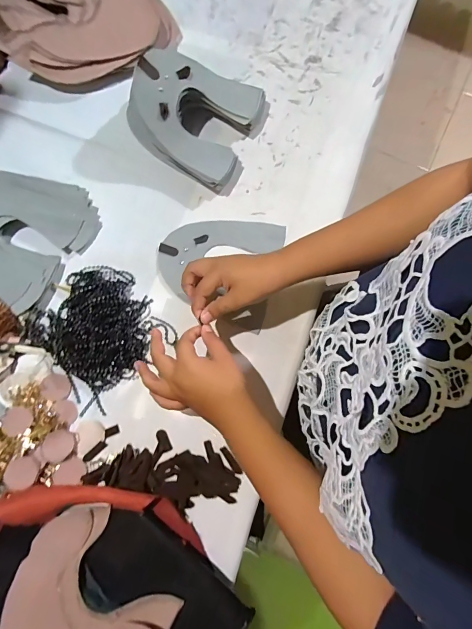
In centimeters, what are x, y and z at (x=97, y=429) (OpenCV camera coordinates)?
(-17.4, 14.3, 44.2)

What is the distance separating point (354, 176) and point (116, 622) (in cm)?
61.1

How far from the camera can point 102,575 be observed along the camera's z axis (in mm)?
396

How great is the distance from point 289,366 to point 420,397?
0.264 meters

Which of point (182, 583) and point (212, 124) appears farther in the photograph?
point (212, 124)

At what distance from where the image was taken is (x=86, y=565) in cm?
40.5

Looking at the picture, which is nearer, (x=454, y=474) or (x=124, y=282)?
(x=454, y=474)

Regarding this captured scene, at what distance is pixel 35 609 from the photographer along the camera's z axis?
1.337ft

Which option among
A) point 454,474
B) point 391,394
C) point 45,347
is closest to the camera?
point 454,474

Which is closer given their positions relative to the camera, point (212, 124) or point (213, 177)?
point (213, 177)

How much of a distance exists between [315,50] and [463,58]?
136.8 cm

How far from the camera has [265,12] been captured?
0.535 meters

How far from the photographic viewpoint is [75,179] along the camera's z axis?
1.588ft

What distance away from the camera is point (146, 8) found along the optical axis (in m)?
0.502

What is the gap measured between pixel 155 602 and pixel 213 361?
265 millimetres

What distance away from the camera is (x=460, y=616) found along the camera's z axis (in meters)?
0.150

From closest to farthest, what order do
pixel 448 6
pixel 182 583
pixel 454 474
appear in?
pixel 454 474 < pixel 182 583 < pixel 448 6

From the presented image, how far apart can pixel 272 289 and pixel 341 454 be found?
18.3 cm

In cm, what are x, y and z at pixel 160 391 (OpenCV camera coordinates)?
(-8.1, 8.1, 37.5)

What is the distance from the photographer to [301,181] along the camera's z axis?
49.4 centimetres

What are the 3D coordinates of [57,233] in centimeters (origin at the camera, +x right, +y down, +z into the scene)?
(-24.6, -11.3, 46.3)

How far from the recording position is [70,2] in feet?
1.596

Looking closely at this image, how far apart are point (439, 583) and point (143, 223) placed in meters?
0.466
